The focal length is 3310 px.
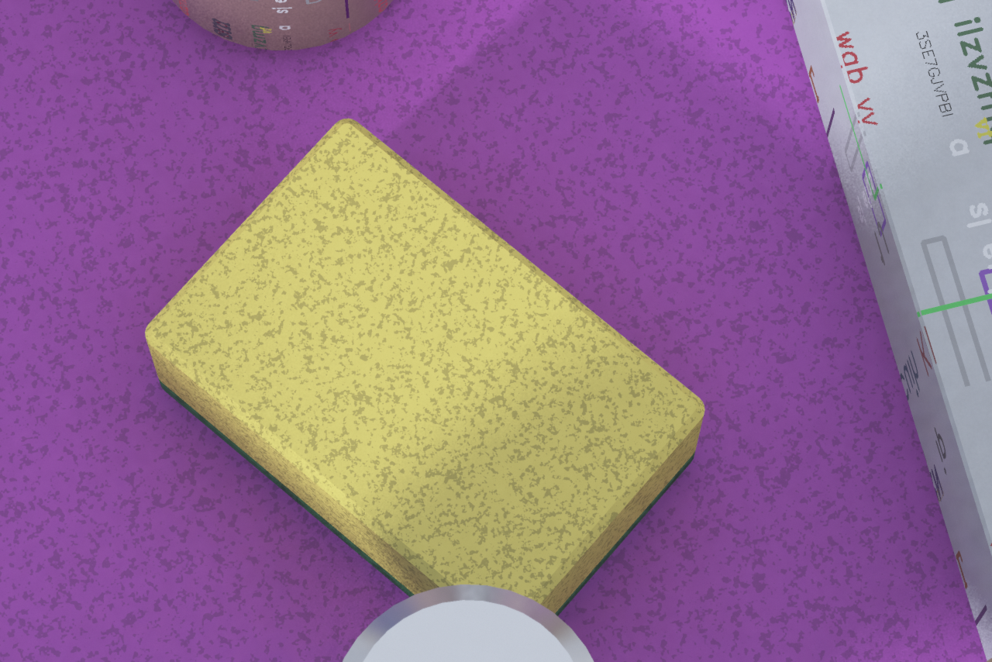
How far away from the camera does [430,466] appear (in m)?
0.732

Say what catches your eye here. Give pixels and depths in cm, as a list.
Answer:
- sponge [422,381]: 73.8 cm

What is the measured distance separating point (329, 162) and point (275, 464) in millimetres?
70

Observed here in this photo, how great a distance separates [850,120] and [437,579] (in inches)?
5.74

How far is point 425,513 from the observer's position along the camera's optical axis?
0.729m

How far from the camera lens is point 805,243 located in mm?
790

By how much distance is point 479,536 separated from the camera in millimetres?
728

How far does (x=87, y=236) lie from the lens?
790 millimetres

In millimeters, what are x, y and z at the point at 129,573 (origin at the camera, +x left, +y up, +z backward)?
(85, -56, -765)

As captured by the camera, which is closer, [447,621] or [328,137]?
[447,621]

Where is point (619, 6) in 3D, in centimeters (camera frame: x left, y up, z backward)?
(-3.0, 7.9, -80.9)

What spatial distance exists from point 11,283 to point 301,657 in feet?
0.377

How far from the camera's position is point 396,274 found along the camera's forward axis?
2.448ft

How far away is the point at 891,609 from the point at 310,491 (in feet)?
0.450

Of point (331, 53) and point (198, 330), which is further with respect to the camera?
point (331, 53)

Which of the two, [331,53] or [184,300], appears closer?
[184,300]

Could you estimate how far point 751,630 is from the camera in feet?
2.499

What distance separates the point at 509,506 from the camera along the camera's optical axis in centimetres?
73.0
